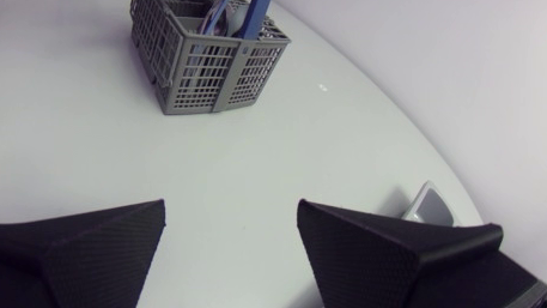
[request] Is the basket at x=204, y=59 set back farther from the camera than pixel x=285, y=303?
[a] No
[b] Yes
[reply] b
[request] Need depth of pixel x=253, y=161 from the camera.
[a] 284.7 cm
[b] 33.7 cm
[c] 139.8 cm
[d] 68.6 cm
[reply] b
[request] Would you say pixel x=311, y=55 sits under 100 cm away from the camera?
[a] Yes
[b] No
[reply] a
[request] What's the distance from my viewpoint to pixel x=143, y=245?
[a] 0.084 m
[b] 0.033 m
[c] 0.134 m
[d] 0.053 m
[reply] a
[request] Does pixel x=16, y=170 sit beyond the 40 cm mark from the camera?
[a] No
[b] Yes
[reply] a
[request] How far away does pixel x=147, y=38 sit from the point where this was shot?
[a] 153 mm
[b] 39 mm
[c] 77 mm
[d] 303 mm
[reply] d
